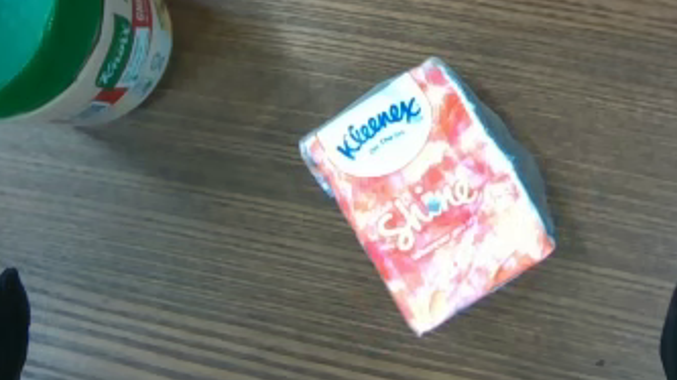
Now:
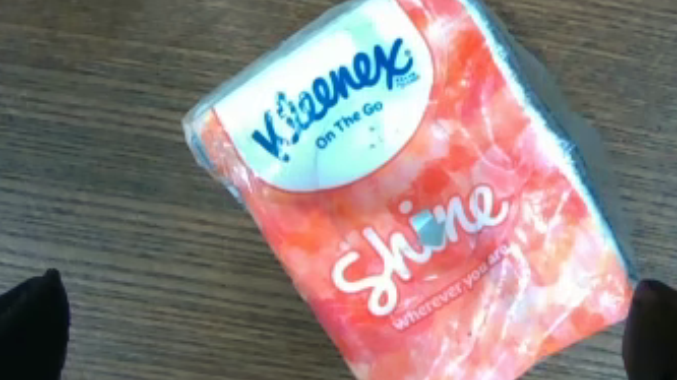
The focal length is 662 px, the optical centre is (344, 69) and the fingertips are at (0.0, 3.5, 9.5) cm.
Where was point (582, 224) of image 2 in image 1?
[518, 202]
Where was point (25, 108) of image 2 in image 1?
[208, 143]
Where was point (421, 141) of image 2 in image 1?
[427, 152]
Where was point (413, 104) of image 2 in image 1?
[421, 132]
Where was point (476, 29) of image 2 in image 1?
[455, 93]
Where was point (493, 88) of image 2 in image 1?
[465, 125]
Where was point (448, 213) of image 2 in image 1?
[443, 194]
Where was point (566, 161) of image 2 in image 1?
[509, 167]
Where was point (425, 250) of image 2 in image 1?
[430, 215]
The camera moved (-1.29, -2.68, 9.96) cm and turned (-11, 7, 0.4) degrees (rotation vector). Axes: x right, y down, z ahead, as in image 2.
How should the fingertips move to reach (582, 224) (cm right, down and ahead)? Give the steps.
Match in image 1: (518, 202)
Lens distortion: small
With the camera's turn undone = (518, 202) rotated by (11, -7, -0.4) degrees = (432, 71)
Parallax in y = 71 - 224 = -153 px
Pixels from centre = 71 - 69 = 2 px
Depth = (focal length · move down - pixels from centre · move ahead) / parallax = (662 · (-2.68) - 2 · 9.96) / (-153) = (-1774.16 - 19.92) / (-153) = -1794.08 / (-153) = 11.7 cm
Right of the camera = (x - centre x) · depth / focal length = (582 - 344) · 11.7 / 662 = 4.2 cm
Down from the camera = (y - centre y) · depth / focal length = (224 - 69) · 11.7 / 662 = 2.7 cm
Offset = (right, down, depth) - fingertips = (4.2, 2.7, 11.7) - (0.0, 3.5, 9.5) = (4.2, -0.8, 2.2) cm
Between the fingers? no
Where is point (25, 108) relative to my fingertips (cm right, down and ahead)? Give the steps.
Match in image 1: (208, 143)
Lens distortion: small
With the camera's turn undone = (208, 143) rotated by (11, -7, -0.4) degrees = (122, 17)
Parallax in x = 122 - 25 = 97 px
Pixels from centre = 122 - 344 = -222 px
Depth = (focal length · move right - pixels from centre · move ahead) / parallax = (662 · (-1.29) - (-222) · 9.96) / 97 = (-853.98 - (-2211.12)) / 97 = 1357.14 / 97 = 14.0 cm
Right of the camera = (x - centre x) · depth / focal length = (25 - 344) · 14.0 / 662 = -6.7 cm
Down from the camera = (y - centre y) · depth / focal length = (108 - 69) · 14.0 / 662 = 0.8 cm
Offset = (right, down, depth) - fingertips = (-6.7, 0.8, 14.0) - (0.0, 3.5, 9.5) = (-6.7, -2.7, 4.5) cm
Between the fingers? no
